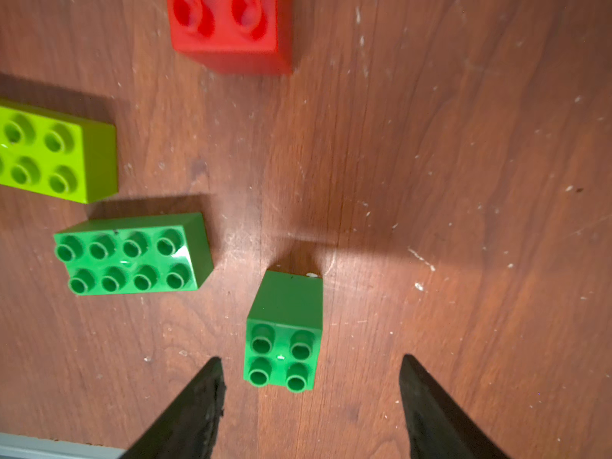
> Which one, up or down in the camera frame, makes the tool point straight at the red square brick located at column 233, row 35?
up
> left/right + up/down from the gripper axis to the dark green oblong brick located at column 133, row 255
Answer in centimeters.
left: 8.3; up: 2.4
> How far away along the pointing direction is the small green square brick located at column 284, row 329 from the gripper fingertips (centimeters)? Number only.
1.4
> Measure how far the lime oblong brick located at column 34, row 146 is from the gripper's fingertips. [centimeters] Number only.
14.2
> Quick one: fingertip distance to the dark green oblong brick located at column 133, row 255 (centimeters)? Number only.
9.3
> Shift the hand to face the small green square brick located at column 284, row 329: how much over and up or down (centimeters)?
left: 1.3; up: 0.4
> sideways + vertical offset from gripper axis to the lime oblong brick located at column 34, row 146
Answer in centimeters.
left: 11.7; up: 6.7
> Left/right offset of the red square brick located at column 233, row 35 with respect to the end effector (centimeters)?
left: 2.5
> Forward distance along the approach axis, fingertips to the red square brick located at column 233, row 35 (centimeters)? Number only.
2.8
